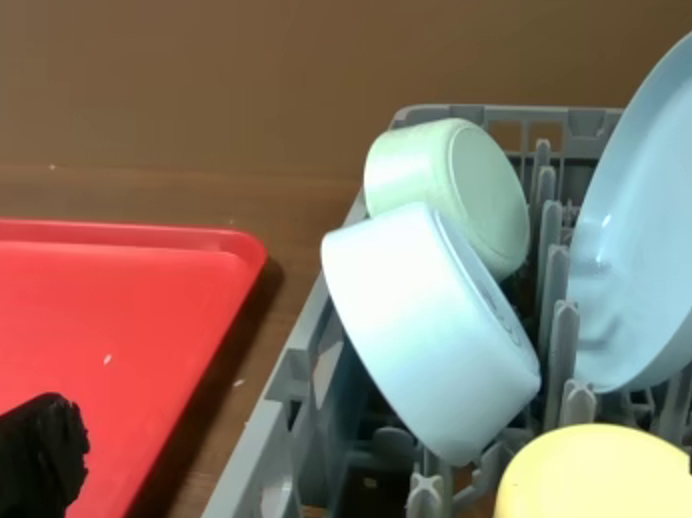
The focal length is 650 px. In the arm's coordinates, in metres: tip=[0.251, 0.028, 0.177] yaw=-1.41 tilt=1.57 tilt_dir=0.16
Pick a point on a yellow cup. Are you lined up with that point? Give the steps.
Yellow cup: pixel (593, 493)
Spot straight below the gripper: below the picture
Offset right in the picture ≈ 0.049 m
Offset up in the picture ≈ 0.042 m
Picture right, in the arm's axes = (cos(yaw), sin(yaw)) = (cos(-1.41), sin(-1.41)) = (0.160, -0.987)
Picture up, in the arm's axes = (-sin(yaw), cos(yaw)) = (0.987, 0.160)
Move = offset right · picture right + offset up · picture up = 0.049 · (0.160, -0.987) + 0.042 · (0.987, 0.160) = (0.049, -0.042) m
Target = tip + move = (0.251, 0.028) + (0.049, -0.042) = (0.300, -0.014) m
Distance to move = √(0.049² + (-0.042)²) = 0.065 m
Lined up (within 0.02 m)? 0.065 ≥ 0.02, so no
